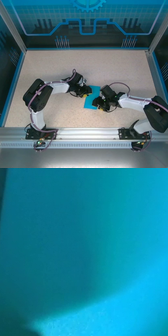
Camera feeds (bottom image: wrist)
nearest to cam (the spot at 144,301|the paper at 113,208): the paper at 113,208
depth to the spot at 109,278: 0.10 m
the spot at 13,249 range from camera: 0.08 m
